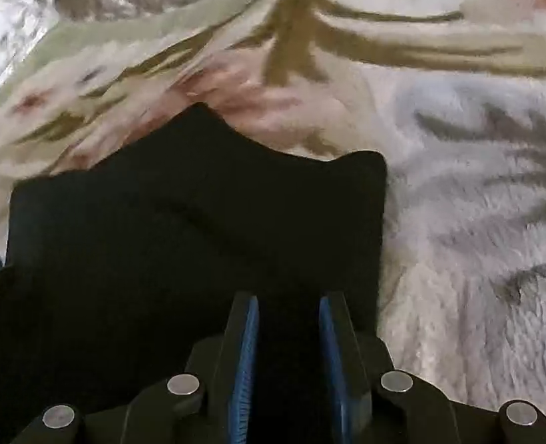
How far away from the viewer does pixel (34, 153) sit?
approx. 31.7 centimetres
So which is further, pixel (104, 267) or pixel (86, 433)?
pixel (104, 267)
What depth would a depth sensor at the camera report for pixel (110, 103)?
approx. 32.3 centimetres
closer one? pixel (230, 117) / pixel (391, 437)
pixel (391, 437)
